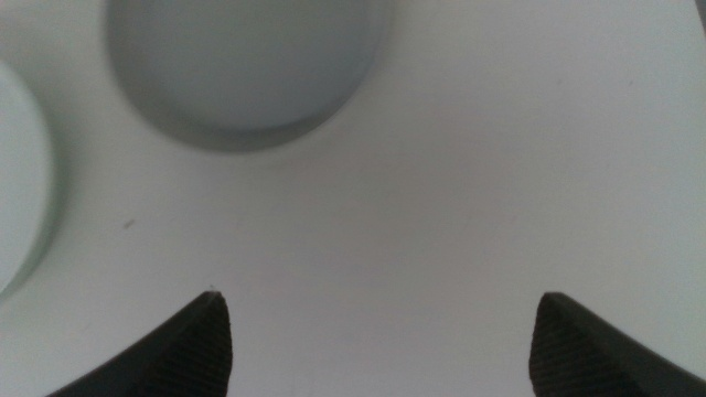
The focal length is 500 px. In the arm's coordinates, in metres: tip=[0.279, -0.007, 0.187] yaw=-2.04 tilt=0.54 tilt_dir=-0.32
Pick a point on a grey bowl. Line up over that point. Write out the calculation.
Grey bowl: pixel (248, 66)
Where the gripper would land: (391, 309)
Error right in the image: about -0.089 m
Error up in the image: about 0.154 m
Image right, in the arm's axes = (cos(yaw), sin(yaw)) = (cos(-2.04), sin(-2.04)) = (-0.452, -0.892)
Image up, in the arm's axes = (-sin(yaw), cos(yaw)) = (0.892, -0.452)
Move = error right * image right + error up * image up = -0.089 * (-0.452, -0.892) + 0.154 * (0.892, -0.452) = (0.178, 0.010) m
Goal = tip + move = (0.279, -0.007) + (0.178, 0.010) = (0.457, 0.003) m
Length of the move = sqrt(0.178^2 + 0.010^2) = 0.178 m
Lined up to begin with (within 0.02 m)? 0.178 >= 0.02, so no
